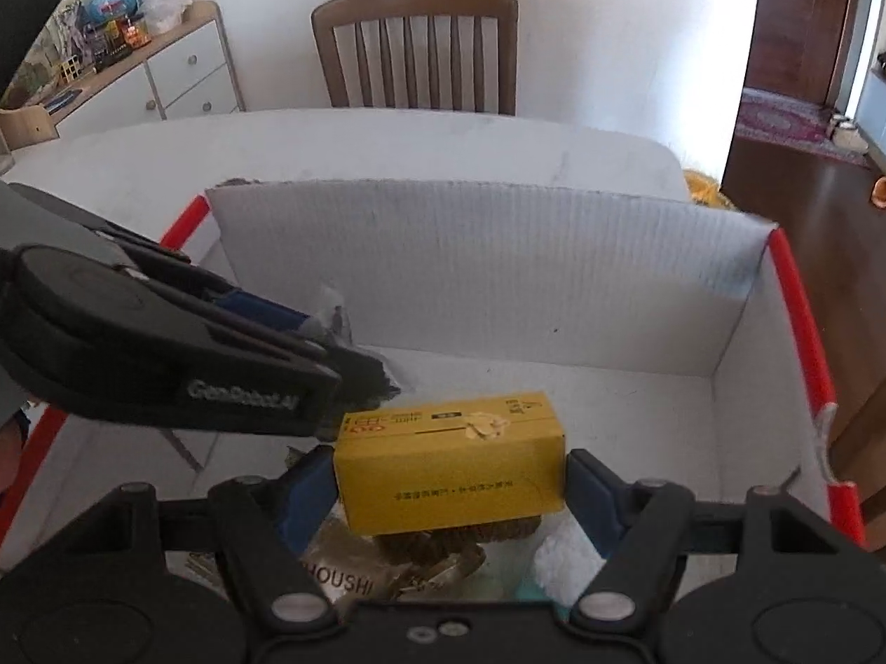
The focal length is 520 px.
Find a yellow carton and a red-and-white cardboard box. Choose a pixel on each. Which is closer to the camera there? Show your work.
Yellow carton: at (479, 459), depth ≈ 13.2 cm
Red-and-white cardboard box: at (662, 323), depth ≈ 25.0 cm
Depths: 13.2 < 25.0
Closer to the camera: yellow carton
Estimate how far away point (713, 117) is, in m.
1.069
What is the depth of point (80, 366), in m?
0.071
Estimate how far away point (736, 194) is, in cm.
172.4
